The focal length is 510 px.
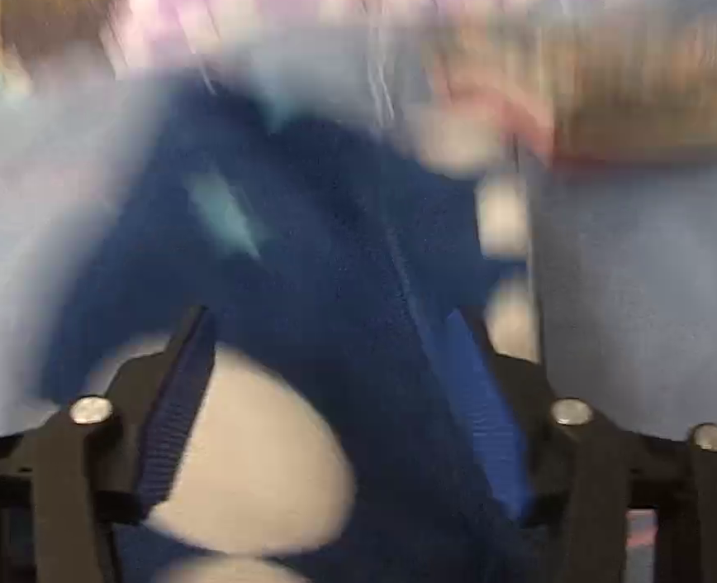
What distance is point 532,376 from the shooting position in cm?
9.9

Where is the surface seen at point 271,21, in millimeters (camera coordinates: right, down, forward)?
(-134, -414, 698)

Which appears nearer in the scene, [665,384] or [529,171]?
[665,384]

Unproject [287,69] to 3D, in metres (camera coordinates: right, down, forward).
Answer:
(-0.089, -0.275, 0.589)

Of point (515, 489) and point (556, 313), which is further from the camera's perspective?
point (556, 313)

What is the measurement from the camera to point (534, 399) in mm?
92

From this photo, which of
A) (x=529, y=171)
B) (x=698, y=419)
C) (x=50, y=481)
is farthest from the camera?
(x=529, y=171)

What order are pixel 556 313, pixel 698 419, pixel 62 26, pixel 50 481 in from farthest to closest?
pixel 62 26 > pixel 556 313 > pixel 698 419 > pixel 50 481

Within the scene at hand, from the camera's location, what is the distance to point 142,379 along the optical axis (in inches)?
3.68

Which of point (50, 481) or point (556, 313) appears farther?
point (556, 313)

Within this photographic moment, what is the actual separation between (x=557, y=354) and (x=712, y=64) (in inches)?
9.51

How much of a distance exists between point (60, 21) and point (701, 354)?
4.518 ft

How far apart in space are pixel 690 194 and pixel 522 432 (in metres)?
0.242

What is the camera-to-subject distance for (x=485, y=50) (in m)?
0.349

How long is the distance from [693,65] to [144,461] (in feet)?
1.154

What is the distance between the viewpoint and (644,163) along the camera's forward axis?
0.279 metres

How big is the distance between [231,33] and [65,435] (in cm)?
77.3

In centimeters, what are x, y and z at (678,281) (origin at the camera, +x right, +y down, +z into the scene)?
(15.5, 0.3, 21.2)

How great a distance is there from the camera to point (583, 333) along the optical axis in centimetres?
21.3

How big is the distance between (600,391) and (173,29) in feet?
3.519

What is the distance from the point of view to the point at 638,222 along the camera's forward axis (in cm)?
24.6

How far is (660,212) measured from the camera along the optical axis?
0.805 ft

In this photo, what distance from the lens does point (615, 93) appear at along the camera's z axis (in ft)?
0.801
